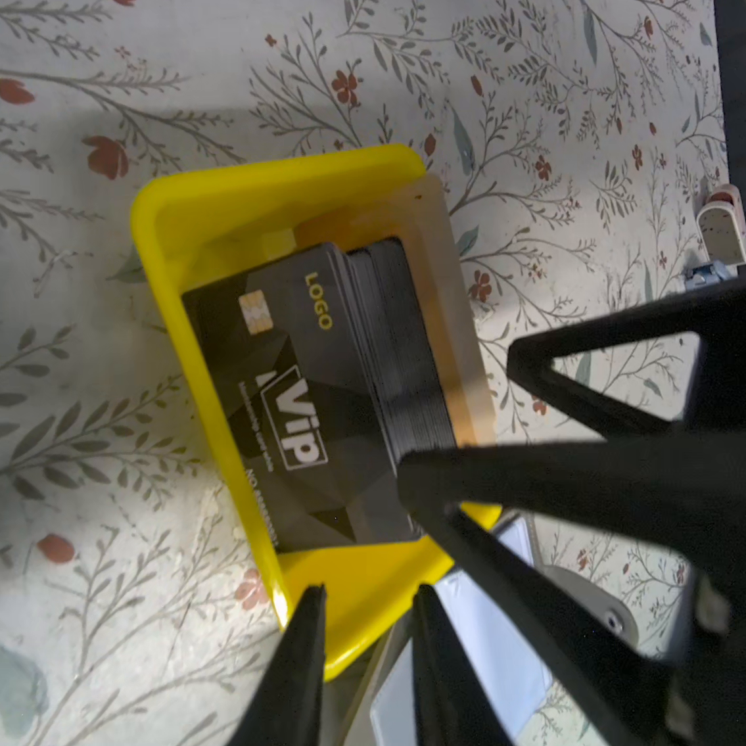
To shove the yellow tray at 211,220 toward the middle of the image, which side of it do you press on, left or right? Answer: Left
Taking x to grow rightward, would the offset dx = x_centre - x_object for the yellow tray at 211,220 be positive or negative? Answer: Positive
